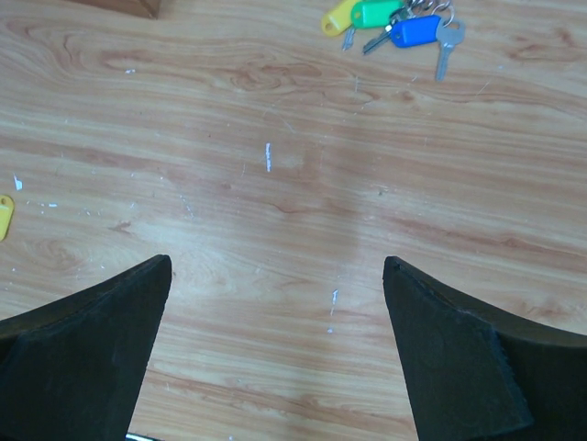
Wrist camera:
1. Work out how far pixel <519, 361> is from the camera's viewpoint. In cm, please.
6.2
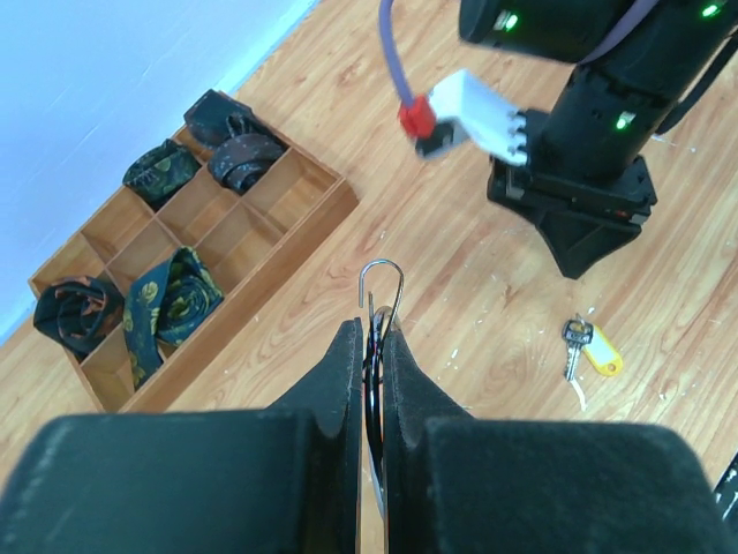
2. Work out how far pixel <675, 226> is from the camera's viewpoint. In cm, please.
40.1
